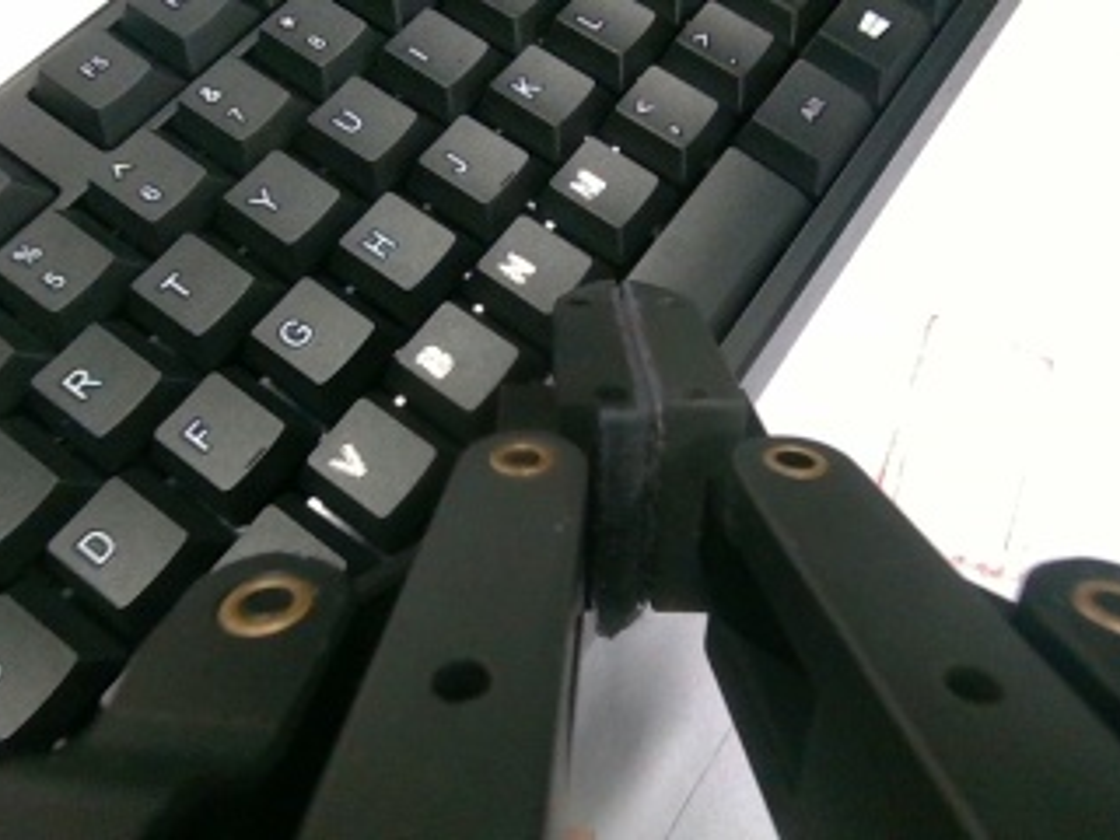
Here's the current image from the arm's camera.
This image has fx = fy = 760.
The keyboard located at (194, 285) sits 4 inches from the camera.
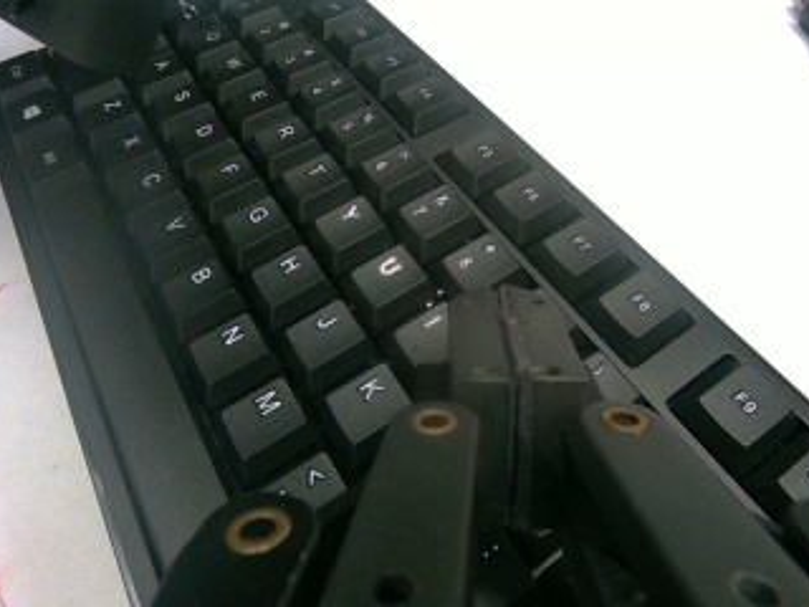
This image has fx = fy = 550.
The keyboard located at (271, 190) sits 6 inches from the camera.
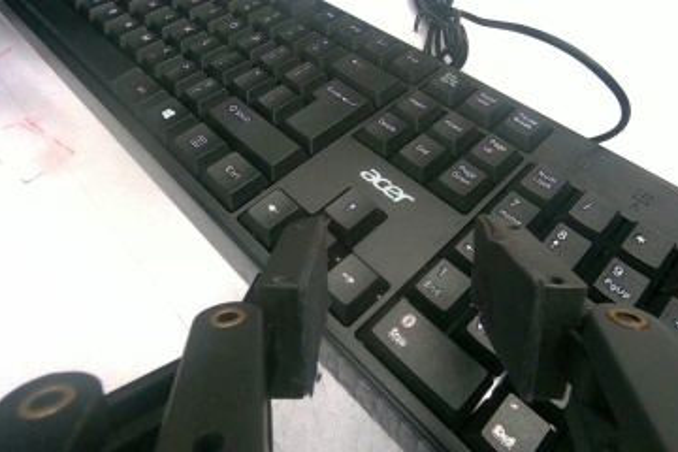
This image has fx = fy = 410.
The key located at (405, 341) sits 5 inches from the camera.
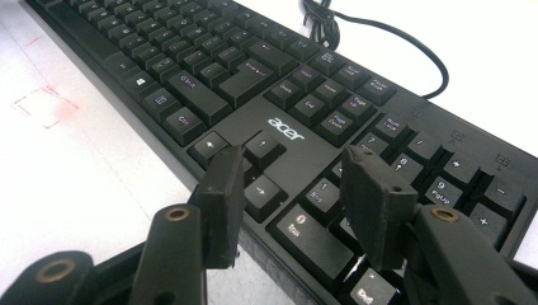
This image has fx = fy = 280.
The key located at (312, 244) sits 4 inches from the camera.
